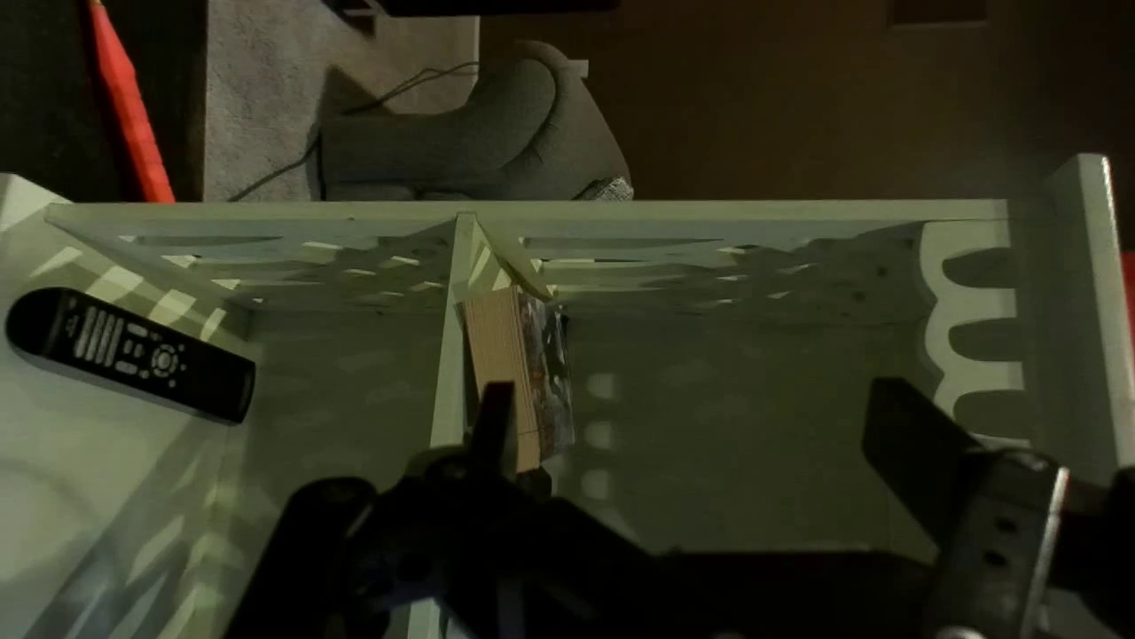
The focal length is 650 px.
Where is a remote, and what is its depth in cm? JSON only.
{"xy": [132, 355], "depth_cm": 49.4}
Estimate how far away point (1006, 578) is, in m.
0.08
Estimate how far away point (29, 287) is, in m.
0.44
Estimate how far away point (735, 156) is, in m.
2.46
